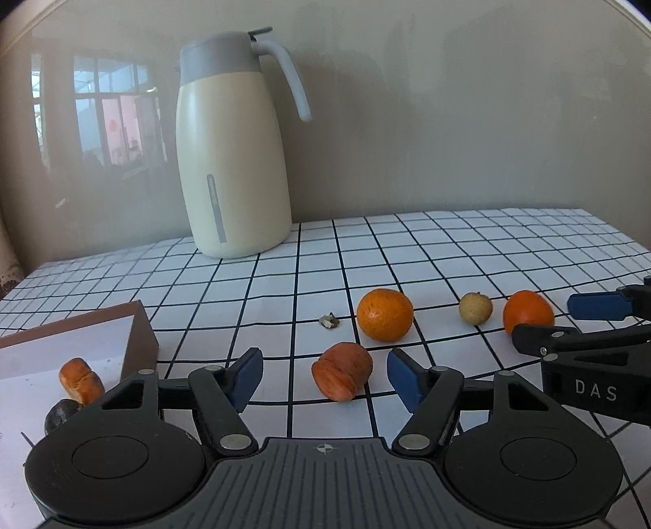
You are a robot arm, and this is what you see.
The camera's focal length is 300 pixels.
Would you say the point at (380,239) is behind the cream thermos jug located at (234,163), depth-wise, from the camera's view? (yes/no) yes
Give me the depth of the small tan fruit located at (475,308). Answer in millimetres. roughly 208 mm
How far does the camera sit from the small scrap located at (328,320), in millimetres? roughly 239 mm
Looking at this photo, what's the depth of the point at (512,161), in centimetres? roughly 42 cm
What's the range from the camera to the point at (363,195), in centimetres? roughly 44 cm
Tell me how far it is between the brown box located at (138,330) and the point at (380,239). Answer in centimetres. roughly 28 cm
